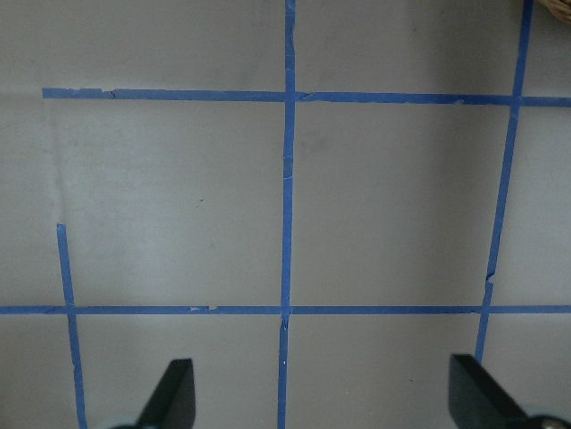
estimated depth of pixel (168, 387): 5 in
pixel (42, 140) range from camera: 17 in
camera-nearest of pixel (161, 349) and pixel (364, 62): Pixel (364, 62)
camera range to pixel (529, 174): 18 in
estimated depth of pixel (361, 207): 18 in
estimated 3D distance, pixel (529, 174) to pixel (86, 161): 19 in
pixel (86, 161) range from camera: 17 in
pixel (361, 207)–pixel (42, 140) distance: 13 in
